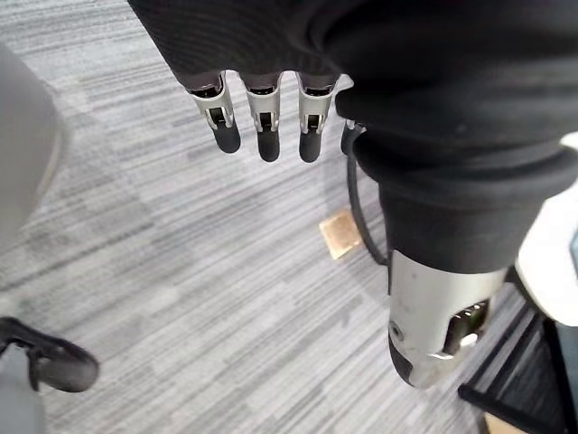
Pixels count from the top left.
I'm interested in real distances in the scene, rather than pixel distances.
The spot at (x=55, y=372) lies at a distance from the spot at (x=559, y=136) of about 66.8 cm.
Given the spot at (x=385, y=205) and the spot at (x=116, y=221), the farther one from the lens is the spot at (x=116, y=221).
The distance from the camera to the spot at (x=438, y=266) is 8.1 cm.
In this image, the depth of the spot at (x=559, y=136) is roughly 5.2 cm.
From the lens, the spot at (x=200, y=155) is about 58.4 cm away.
